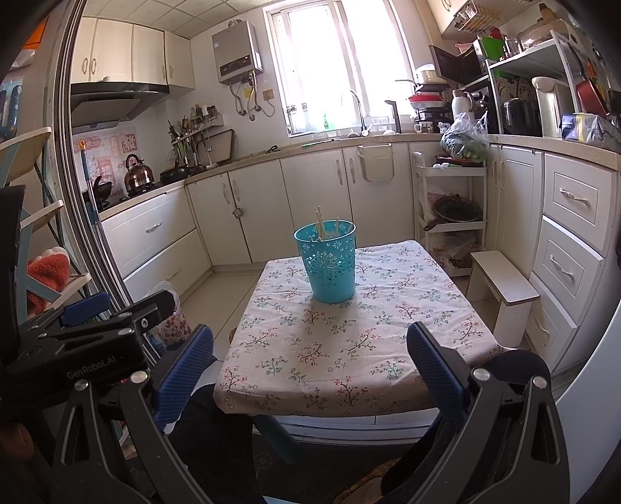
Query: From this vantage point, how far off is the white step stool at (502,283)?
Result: 66.9 cm
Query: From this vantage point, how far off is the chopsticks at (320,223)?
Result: 55.1 cm
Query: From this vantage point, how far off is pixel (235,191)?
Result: 144.9 cm
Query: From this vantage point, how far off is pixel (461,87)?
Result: 104.6 cm
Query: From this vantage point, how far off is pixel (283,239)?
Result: 155.2 cm
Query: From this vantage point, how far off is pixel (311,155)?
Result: 126.7 cm
